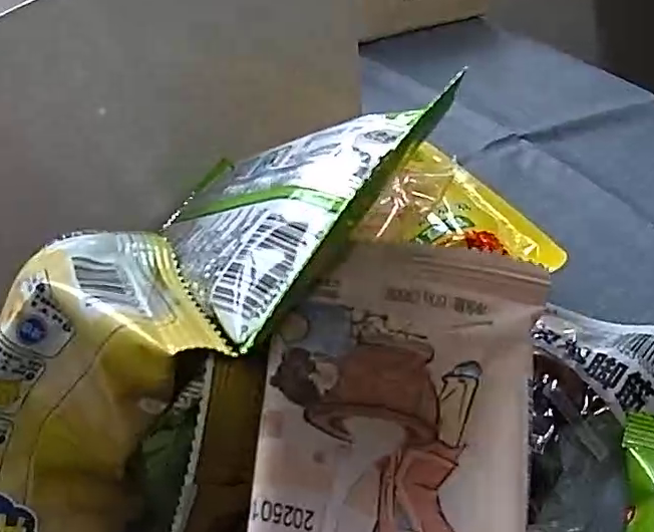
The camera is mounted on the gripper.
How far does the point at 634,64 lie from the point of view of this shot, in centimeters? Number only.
77

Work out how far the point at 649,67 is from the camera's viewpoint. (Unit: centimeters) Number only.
79

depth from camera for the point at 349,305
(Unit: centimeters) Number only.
13

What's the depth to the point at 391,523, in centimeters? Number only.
11

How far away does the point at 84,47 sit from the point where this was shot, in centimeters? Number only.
20

